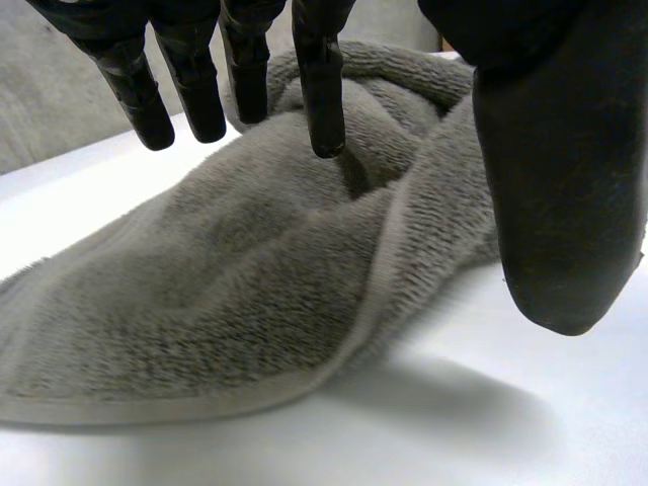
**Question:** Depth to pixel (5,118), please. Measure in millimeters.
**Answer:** 513 millimeters

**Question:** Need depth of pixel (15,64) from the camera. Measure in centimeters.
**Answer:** 50.9 centimeters

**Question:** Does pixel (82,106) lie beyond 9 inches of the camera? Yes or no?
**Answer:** Yes

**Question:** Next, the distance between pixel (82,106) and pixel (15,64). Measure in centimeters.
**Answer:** 8.6 centimeters

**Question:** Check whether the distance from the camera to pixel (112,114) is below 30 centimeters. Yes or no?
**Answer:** No

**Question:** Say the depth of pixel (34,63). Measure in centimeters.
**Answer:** 52.3 centimeters

